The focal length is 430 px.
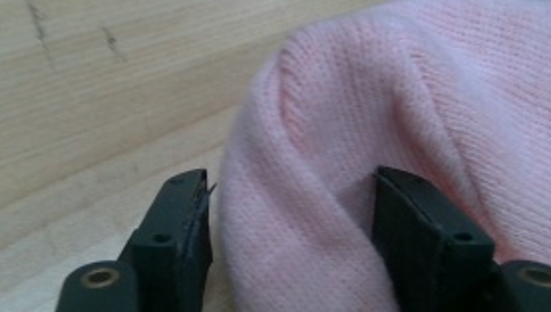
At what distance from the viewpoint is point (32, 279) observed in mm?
113

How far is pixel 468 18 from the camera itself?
0.400 feet

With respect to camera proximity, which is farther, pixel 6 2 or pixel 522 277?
pixel 6 2

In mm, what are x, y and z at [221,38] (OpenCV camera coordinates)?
(-20, -43, 160)

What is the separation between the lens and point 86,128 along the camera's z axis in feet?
0.444

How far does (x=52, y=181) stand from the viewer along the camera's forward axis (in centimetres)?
12.6

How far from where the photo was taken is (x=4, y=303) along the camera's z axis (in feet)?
0.359

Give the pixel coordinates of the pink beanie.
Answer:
[472,110]

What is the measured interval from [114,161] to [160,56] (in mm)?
43

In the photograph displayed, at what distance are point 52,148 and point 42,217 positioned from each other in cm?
2.3

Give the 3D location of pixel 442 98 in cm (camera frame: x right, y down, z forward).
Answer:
(3.8, -1.3, 10.1)

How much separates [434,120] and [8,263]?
0.384 ft

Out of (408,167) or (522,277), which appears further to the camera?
(408,167)

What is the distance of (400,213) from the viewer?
89mm

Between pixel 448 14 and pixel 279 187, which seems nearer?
pixel 279 187

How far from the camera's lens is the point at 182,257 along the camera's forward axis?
7.4cm

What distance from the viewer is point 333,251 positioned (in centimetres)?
8.9

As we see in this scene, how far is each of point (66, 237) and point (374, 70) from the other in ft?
0.312
